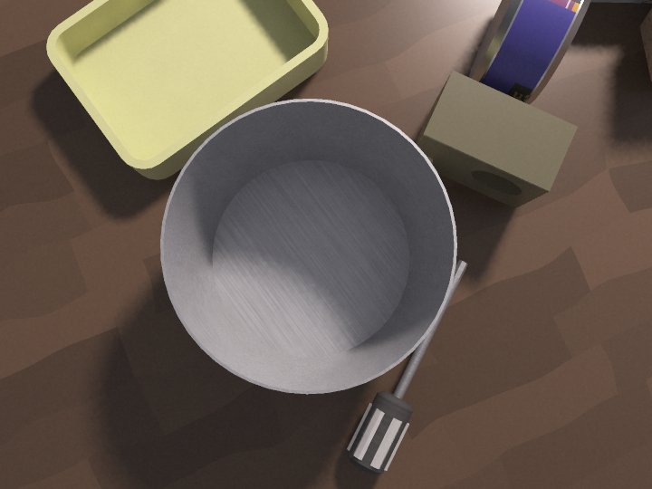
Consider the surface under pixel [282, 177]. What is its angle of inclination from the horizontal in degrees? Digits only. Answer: 0
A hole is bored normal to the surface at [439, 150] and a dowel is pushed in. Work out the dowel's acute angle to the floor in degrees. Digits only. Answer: 0
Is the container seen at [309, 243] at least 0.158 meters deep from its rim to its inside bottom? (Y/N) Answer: N
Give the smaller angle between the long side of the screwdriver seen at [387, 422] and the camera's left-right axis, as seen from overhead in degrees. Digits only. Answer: 63
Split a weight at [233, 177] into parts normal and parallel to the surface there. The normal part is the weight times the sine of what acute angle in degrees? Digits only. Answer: 8
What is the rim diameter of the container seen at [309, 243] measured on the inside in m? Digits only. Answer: 0.131
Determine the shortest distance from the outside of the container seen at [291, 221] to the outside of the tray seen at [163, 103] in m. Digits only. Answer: 0.025
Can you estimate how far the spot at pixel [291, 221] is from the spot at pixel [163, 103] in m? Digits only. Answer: 0.103
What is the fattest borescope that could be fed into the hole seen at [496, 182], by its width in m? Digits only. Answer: 0.029
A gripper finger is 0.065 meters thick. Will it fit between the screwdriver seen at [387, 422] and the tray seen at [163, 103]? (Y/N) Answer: Y
